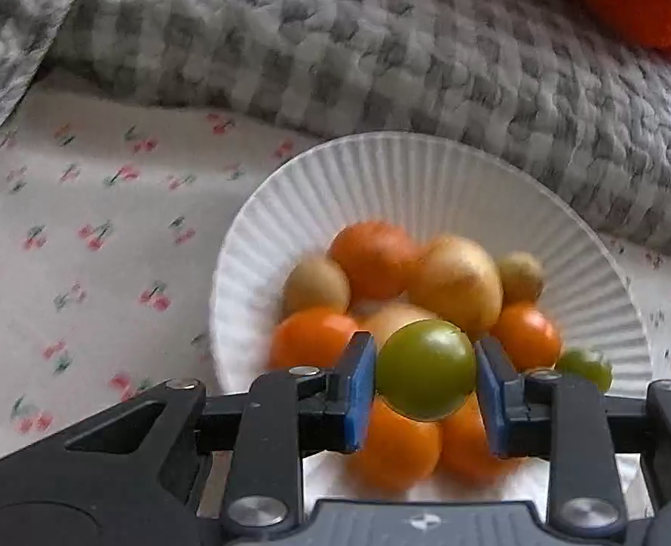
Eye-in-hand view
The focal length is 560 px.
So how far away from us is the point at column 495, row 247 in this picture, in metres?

0.285m.

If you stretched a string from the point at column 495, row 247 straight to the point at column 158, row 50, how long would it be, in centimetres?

21.0cm.

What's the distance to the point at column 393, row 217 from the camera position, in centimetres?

27.6cm.

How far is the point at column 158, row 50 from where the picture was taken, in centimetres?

27.8cm.

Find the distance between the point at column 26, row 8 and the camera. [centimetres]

23.7cm.

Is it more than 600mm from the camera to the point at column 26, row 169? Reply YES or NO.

NO.

